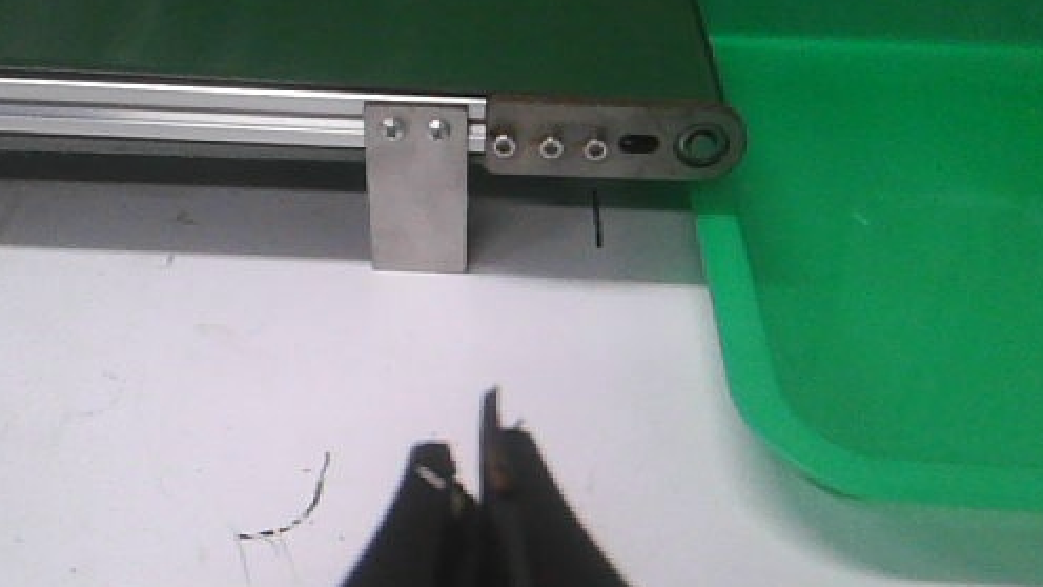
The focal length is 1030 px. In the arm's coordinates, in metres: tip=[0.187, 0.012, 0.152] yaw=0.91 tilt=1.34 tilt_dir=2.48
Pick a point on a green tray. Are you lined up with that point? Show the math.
Green tray: pixel (926, 236)
Spot straight below the gripper: below the picture
Offset right in the picture ~ 0.169 m
Offset up in the picture ~ 0.240 m
Picture right, in the arm's axes = (cos(yaw), sin(yaw)) = (cos(0.91), sin(0.91)) = (0.614, 0.790)
Picture up, in the arm's axes = (-sin(yaw), cos(yaw)) = (-0.790, 0.614)
Move = offset right * picture right + offset up * picture up = 0.169 * (0.614, 0.790) + 0.240 * (-0.790, 0.614) = (-0.086, 0.281) m
Target = tip + move = (0.187, 0.012) + (-0.086, 0.281) = (0.101, 0.293) m
Length of the move = sqrt((-0.086)**2 + 0.281**2) = 0.294 m
Lined up (within 0.02 m)? 0.294 >= 0.02, so no
